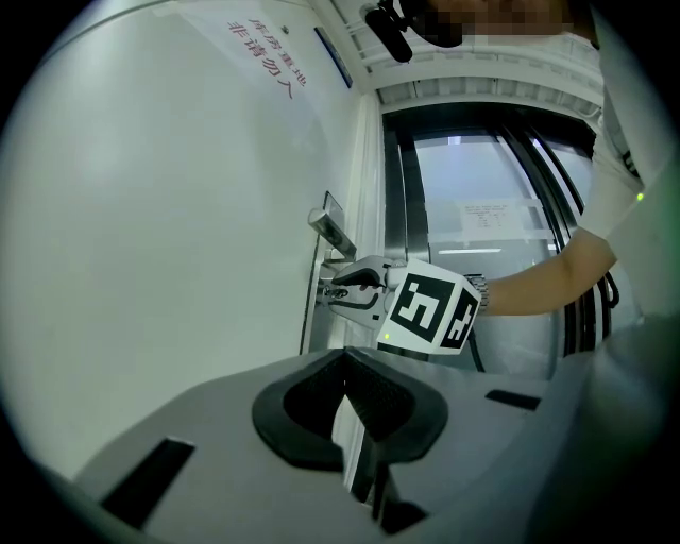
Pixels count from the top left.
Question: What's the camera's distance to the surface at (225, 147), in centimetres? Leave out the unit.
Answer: 12.4

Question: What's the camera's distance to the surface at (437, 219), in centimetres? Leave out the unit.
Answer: 69.8

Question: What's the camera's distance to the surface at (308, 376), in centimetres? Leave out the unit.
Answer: 7.0

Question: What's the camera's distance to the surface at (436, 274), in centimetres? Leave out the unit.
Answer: 12.4

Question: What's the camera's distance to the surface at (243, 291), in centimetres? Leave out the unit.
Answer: 15.6

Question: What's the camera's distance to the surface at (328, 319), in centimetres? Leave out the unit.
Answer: 29.4

